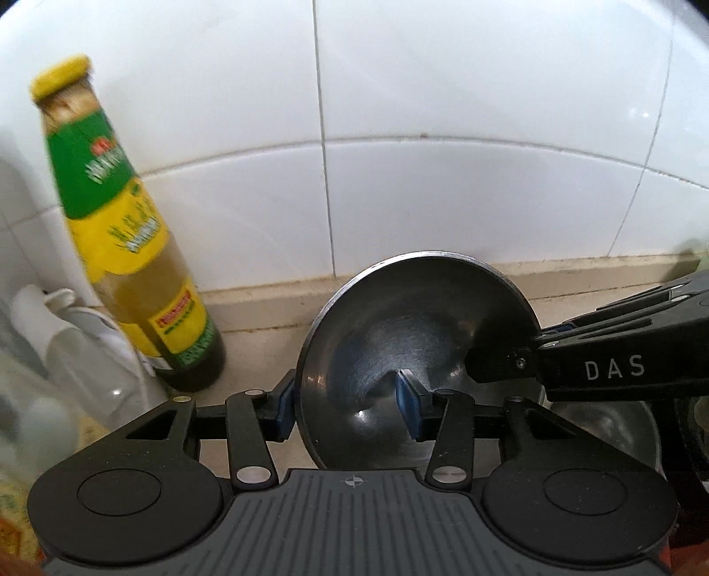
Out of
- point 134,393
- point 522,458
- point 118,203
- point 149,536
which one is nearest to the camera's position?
point 149,536

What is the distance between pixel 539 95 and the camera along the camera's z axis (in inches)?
7.20

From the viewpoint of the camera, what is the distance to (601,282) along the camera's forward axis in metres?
0.306

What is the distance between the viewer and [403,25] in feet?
0.488

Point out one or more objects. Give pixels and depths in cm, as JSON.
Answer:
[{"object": "yellow-and-green labelled sauce bottle", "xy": [133, 248], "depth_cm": 15.3}, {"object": "steel bowl", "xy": [417, 337], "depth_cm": 17.1}, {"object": "white tiled wall", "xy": [443, 133], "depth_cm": 20.5}]

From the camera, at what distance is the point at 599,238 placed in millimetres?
289

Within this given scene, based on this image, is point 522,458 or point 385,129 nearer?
point 522,458

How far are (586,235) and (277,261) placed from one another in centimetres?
31.1

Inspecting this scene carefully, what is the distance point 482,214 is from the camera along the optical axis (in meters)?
0.257

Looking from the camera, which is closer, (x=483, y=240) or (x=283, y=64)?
(x=283, y=64)

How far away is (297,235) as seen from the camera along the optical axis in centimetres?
25.1

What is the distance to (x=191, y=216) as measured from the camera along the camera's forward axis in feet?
0.730

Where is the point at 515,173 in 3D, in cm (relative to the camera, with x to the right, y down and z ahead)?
(13.0, -10.2, 23.1)

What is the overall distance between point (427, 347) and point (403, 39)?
0.609ft

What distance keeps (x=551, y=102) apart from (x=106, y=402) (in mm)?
390

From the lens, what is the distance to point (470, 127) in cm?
20.2

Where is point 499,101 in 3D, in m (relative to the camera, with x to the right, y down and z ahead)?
(0.103, -0.140, 0.188)

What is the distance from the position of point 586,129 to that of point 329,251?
250 mm
